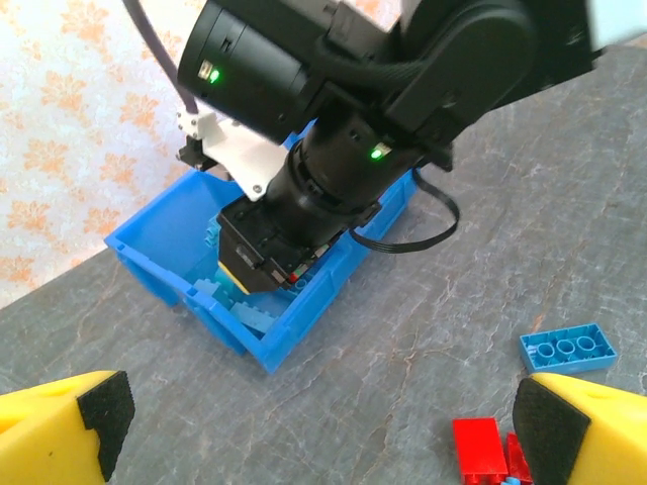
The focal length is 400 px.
Q: How far are the fingers' ends from the red brick at pixel (477, 447)?
1) 25 cm
2) 244 cm
3) 115 cm
4) 54 cm
A: 1
Q: How far are the fingers' ends from the light blue brick at pixel (568, 347)?
1) 16 cm
2) 32 cm
A: 2
